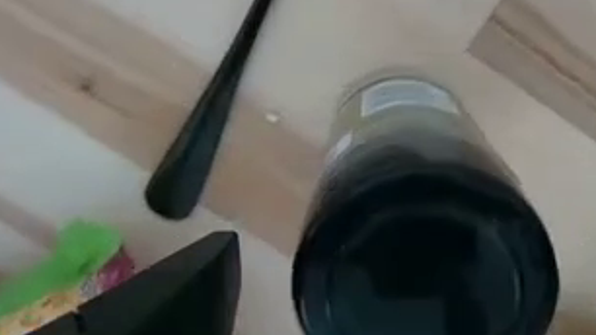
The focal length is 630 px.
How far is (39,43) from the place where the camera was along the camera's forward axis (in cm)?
20.6

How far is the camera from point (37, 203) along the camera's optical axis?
0.728ft

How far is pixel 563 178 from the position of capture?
0.199 m

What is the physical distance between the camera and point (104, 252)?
0.191 m

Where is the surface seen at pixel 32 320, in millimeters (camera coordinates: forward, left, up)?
(191, 75, -44)

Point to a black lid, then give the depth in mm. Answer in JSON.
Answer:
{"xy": [423, 265], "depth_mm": 100}

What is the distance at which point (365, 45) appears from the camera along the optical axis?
195 millimetres

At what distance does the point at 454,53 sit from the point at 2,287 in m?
0.159

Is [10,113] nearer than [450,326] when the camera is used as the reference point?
No

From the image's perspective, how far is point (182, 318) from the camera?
0.276 feet

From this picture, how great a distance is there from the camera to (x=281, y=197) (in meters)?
0.212

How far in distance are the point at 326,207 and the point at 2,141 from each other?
0.497ft

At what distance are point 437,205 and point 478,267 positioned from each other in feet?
0.040

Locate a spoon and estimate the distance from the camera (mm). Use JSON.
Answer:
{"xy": [258, 18], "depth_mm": 195}

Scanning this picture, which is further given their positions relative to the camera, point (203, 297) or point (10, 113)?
point (10, 113)

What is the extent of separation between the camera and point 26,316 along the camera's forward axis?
0.192 meters

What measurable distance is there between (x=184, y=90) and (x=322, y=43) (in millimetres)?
46

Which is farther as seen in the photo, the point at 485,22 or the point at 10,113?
the point at 10,113

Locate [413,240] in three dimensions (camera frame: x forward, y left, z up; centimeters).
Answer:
(9.9, -1.9, -1.2)
